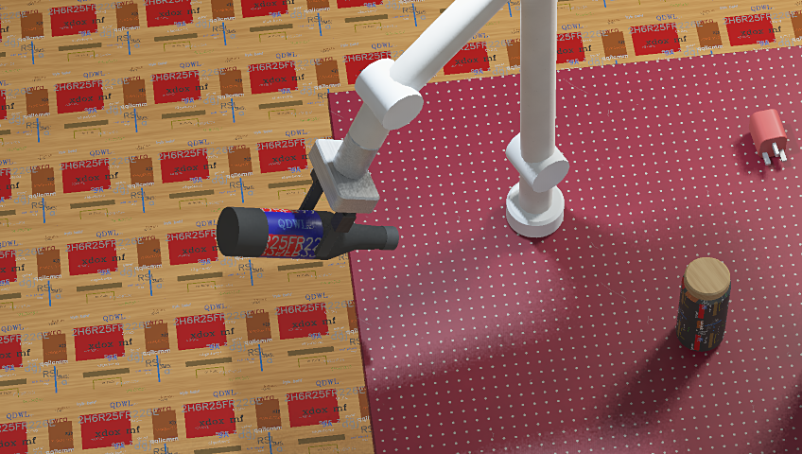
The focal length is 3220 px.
Is the charger at (768,134) farther from the camera than the surface at (579,60)? Reply YES or NO. -> NO.
Estimate the camera's range to the jar at (704,305). A rough figure will do. -> Maybe 13 feet.
Who is nearer to the camera, the surface at (699,273) or the surface at (184,206)? -> That's the surface at (699,273).
What's the depth to the bottle at (292,234)? A rough figure will do. -> Roughly 13 feet.
what is distance of the surface at (649,80) to the camera
A rough figure will do. -> Maybe 14 feet.
